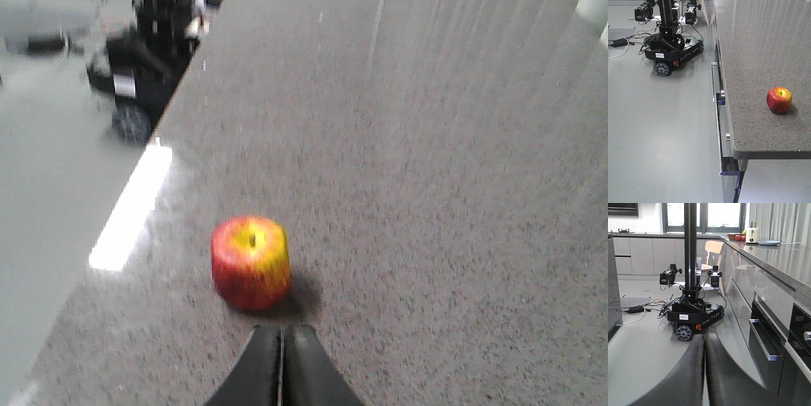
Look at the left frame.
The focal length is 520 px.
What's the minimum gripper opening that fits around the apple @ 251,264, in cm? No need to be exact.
I'd put it at 6 cm.

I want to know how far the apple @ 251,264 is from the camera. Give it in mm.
Depth: 401 mm.

